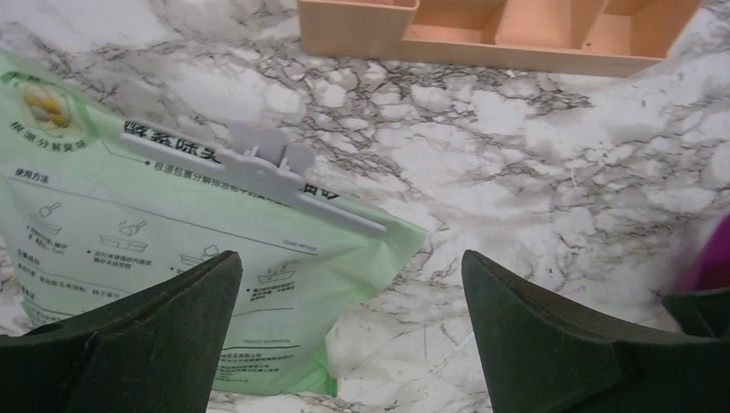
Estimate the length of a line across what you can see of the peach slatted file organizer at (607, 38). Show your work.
True size ≈ 32.7 cm
Opposite edges: (302, 38), (677, 38)
Size in the image = 677 − 302 = 375 px
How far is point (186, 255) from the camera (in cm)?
21.4
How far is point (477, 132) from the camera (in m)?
0.354
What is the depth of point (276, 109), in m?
0.332
